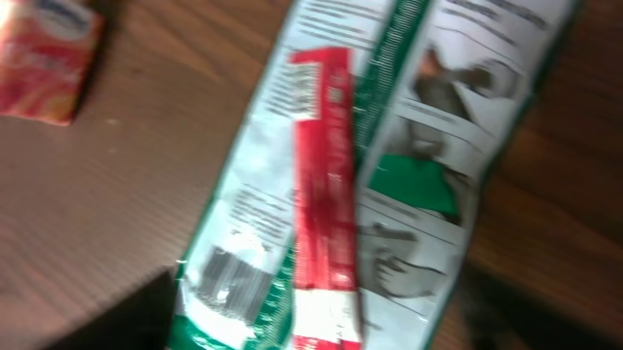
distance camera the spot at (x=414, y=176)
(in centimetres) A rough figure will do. 15 centimetres.
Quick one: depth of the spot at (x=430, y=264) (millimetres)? 153 millimetres.
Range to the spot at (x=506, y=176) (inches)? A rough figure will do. 6 inches.
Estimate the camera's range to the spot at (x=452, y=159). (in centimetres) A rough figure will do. 15 centimetres.
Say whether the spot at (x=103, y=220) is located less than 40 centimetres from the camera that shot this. Yes.
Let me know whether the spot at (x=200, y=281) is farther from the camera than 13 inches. No.
